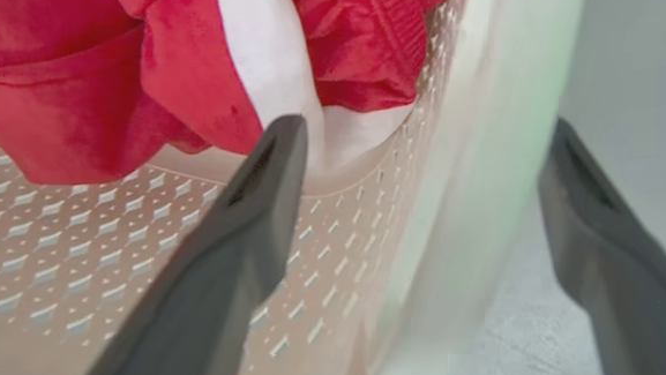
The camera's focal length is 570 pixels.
> So how far away from us is the surface at (88, 81) in this picture, in mm? No need to be exact. Number only.
212
> I'm checking: the surface at (15, 121) further than 400mm from the camera?
No.
> Distance from camera to the surface at (43, 309): does it exceed 500mm?
No.
> How far back from the lens is the surface at (660, 162), in mm? No need to be exact. Number only.
234
> Give me the depth of the surface at (177, 87). Report lengths in mm. No need to be exact. Number only.
200
